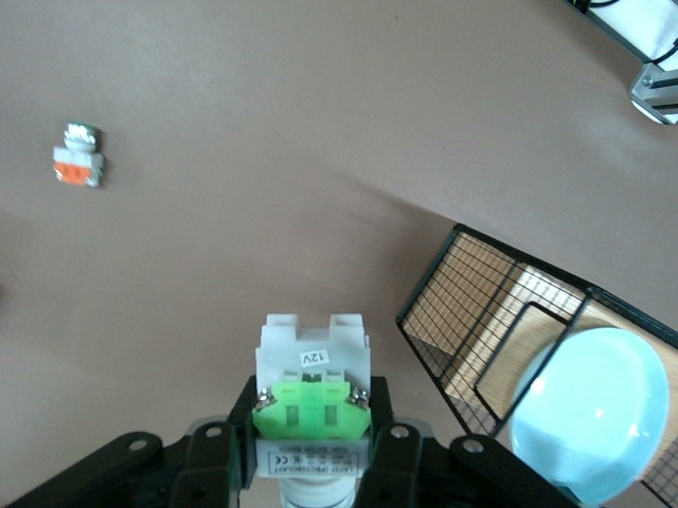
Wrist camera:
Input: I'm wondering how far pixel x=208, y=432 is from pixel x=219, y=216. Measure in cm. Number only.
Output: 40.6
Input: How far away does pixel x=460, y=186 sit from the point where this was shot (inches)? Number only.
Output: 20.5
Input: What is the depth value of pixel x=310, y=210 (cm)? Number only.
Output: 50.6
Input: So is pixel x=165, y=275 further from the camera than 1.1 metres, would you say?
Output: no
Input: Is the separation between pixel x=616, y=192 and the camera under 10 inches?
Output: no
